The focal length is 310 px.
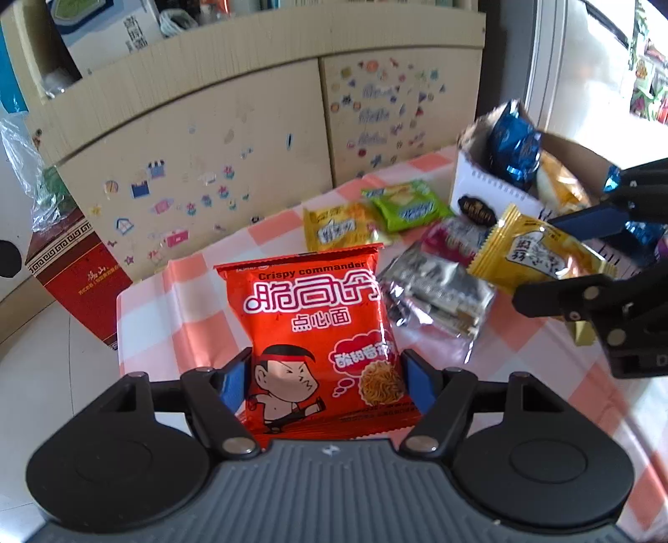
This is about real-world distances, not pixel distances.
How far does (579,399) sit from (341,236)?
0.792 feet

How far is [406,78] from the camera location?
0.301m

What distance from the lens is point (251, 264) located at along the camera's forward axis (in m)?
0.152

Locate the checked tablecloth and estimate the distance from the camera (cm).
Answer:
[184,301], 26.2 cm

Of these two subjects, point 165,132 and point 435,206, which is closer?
point 165,132

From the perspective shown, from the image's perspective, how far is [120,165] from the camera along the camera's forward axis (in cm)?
21.7

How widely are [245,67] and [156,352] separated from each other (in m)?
0.257

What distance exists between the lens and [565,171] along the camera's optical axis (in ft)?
0.732

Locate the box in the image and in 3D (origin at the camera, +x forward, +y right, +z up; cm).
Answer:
(489, 196), at (23.5, 13.7, 7.1)

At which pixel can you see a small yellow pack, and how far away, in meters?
(338,226), 0.284 meters

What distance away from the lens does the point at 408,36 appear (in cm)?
26.2

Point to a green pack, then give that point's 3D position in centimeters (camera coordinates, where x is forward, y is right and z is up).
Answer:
(405, 205), at (28.7, 7.3, 7.1)

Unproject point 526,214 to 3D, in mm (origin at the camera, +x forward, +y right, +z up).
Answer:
(213, 161, 54)

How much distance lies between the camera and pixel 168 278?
28.7cm

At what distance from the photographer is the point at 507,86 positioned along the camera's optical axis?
1.245ft

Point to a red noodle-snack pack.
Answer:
(317,330)

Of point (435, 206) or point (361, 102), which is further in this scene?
point (361, 102)

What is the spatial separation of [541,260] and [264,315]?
0.457ft

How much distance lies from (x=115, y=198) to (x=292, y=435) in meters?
0.260

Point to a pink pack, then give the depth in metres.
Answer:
(455, 238), 0.223 metres

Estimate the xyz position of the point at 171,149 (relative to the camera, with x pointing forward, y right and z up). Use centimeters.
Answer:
(23.6, -14.2, 11.7)

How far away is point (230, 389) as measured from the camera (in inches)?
4.10

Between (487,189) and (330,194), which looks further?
(330,194)
